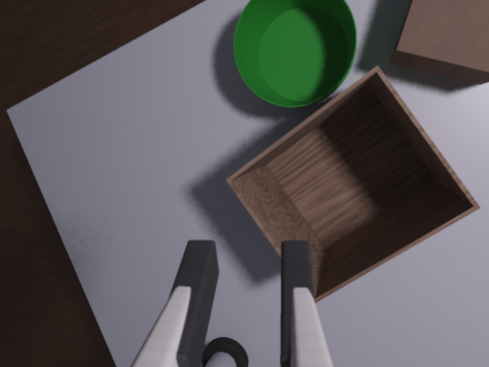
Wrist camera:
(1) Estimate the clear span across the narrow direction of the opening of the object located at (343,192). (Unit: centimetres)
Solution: 18cm
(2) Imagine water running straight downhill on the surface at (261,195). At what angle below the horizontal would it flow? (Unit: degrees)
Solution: 90°
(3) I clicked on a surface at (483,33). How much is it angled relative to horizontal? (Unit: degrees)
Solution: 0°
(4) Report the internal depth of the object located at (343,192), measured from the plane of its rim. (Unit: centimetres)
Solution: 18cm
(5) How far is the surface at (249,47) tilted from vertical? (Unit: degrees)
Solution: 10°
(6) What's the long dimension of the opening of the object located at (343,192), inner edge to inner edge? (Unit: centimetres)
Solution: 21cm
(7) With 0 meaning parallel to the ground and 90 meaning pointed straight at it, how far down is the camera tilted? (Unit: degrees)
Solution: 70°
